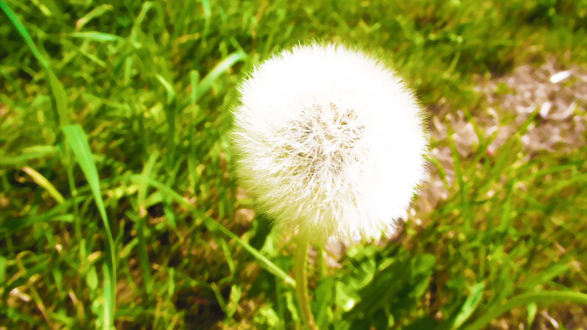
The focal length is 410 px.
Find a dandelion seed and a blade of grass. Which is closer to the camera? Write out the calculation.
Dandelion seed: pixel (329, 142), depth ≈ 10.0 cm
Blade of grass: pixel (218, 227), depth ≈ 12.7 cm
Compare the depths: 10.0 < 12.7
Closer: dandelion seed
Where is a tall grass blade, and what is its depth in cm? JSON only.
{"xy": [218, 71], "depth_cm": 14.1}
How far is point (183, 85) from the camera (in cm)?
18.1
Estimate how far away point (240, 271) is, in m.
0.151
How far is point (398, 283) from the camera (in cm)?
14.3
